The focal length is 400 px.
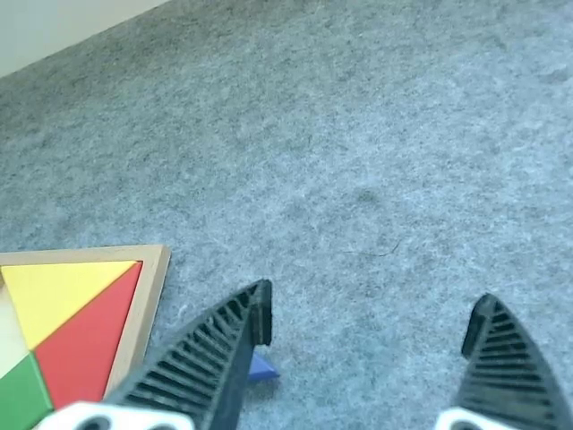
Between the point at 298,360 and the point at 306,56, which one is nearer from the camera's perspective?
the point at 298,360

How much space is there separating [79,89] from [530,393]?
380 mm

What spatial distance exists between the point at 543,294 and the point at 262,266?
0.123 meters

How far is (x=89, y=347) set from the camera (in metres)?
0.185

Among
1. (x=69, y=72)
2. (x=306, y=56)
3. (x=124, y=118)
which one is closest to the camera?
(x=306, y=56)

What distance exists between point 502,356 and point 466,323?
0.074 metres

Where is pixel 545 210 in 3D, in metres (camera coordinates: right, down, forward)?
(0.110, -0.002, 0.179)

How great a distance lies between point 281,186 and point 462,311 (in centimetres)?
11.3

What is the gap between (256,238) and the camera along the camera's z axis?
213 mm

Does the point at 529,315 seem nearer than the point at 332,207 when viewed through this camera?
Yes

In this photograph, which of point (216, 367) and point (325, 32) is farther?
point (325, 32)

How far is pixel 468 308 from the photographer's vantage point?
0.545 feet

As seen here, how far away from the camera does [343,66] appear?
26.8cm

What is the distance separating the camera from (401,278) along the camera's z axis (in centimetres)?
18.1

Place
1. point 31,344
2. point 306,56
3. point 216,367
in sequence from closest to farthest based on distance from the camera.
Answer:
point 216,367 → point 31,344 → point 306,56

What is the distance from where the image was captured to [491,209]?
0.612ft

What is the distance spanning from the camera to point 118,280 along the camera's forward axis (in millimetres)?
212

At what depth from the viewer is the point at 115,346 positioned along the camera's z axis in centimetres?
18.1

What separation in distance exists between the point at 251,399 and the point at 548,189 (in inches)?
6.34

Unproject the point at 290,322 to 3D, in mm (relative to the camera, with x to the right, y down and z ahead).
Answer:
(-3, 49, 184)

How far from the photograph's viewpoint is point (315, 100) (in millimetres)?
258

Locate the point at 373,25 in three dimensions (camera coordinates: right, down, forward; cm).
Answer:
(5.4, -13.2, 28.2)

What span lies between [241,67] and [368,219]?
0.544ft
